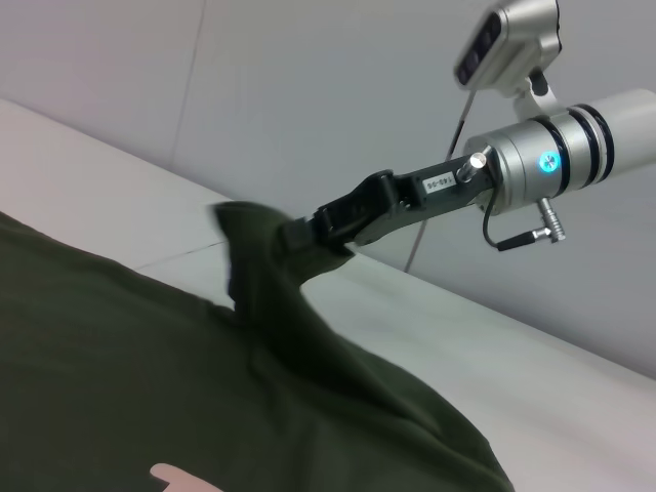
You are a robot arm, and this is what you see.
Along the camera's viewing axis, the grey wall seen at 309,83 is 824 mm out.
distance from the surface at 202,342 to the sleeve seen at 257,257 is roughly 76 mm
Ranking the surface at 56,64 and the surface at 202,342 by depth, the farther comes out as the surface at 56,64.
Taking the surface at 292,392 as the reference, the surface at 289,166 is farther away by 421 mm.
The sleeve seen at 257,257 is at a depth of 471 mm.
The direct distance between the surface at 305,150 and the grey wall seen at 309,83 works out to 87 mm.
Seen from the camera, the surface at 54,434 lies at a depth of 347 mm.
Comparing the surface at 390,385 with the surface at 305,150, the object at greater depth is the surface at 305,150.
